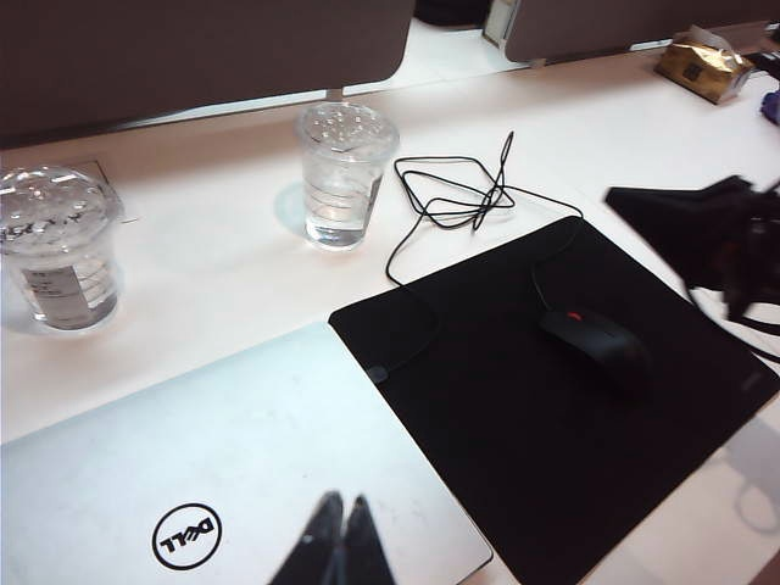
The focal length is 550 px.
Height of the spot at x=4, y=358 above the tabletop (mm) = 0
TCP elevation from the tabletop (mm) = 295
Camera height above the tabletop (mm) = 390
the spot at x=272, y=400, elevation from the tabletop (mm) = 19
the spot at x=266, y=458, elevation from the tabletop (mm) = 19
